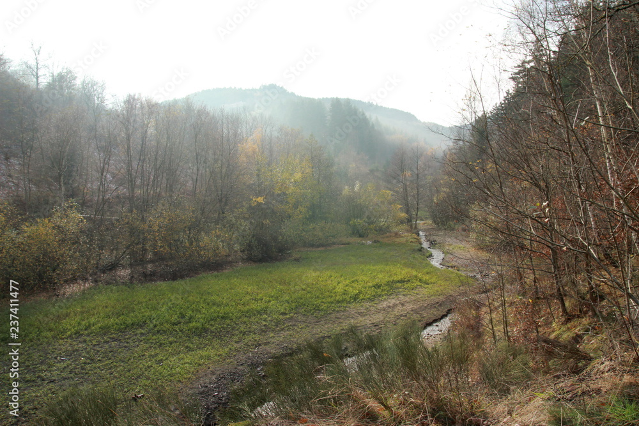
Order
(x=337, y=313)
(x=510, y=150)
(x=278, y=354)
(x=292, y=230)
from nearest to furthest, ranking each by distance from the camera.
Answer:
(x=510, y=150) < (x=278, y=354) < (x=337, y=313) < (x=292, y=230)

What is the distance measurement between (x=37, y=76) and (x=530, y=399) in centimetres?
4302

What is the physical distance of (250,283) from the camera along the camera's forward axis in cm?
1200

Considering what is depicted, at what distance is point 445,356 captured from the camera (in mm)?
4641

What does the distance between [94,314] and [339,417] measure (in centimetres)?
829

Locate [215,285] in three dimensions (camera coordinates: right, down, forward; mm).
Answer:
(-4064, 2834, 11500)

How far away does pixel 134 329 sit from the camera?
26.1 ft

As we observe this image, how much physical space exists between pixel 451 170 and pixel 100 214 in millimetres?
17652

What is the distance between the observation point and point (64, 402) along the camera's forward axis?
4586mm

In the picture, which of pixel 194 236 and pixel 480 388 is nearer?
pixel 480 388

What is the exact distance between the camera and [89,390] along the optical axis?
5.22 meters

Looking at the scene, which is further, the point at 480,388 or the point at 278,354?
the point at 278,354

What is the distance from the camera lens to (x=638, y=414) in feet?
7.90

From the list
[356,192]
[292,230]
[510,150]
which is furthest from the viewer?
[356,192]

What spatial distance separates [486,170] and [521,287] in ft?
8.74

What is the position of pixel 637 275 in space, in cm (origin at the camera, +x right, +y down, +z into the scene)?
(388, 77, 361)

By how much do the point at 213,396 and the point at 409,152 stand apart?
120 feet

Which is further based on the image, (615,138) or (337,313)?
(337,313)

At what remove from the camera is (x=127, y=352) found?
275 inches

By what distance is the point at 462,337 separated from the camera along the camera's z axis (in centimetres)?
553

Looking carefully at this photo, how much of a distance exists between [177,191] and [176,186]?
0.86 metres

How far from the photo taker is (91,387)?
16.9ft

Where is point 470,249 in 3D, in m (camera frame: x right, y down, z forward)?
(9.67, 2.33, 18.92)
